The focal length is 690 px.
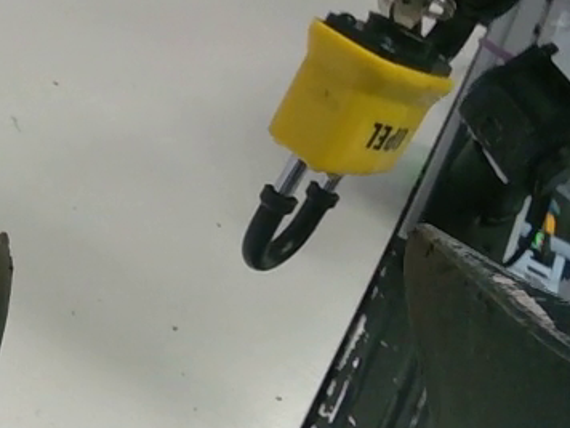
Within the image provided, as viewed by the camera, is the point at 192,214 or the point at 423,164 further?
the point at 423,164

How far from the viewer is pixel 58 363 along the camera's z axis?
18.04 inches

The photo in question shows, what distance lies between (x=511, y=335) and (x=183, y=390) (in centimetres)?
39.6

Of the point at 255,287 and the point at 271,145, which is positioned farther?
the point at 271,145

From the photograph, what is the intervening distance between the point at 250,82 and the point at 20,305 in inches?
11.00

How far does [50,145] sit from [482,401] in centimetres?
49.0

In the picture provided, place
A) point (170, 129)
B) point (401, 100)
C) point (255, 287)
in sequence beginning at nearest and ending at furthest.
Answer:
point (401, 100) < point (255, 287) < point (170, 129)

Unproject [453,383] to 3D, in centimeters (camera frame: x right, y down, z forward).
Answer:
(2.8, 2.8, 12.1)

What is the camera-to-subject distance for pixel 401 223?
579 mm

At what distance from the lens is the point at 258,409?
47.4 cm

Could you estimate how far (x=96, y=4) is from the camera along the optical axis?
2.063 feet

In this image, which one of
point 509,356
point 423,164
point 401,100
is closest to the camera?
point 509,356

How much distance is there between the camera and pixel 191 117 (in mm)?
584

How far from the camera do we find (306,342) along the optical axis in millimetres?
505

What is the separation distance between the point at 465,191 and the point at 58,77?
35.3cm

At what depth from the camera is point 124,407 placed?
454mm

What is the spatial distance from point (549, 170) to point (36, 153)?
38.1cm

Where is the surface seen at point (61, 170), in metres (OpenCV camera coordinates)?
(-0.177, -0.034, 0.530)

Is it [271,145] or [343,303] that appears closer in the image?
[343,303]

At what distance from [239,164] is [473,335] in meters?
0.466

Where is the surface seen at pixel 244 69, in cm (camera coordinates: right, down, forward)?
(-3.9, -13.2, 62.4)

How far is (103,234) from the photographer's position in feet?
1.679

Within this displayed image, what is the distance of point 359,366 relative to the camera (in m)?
0.505
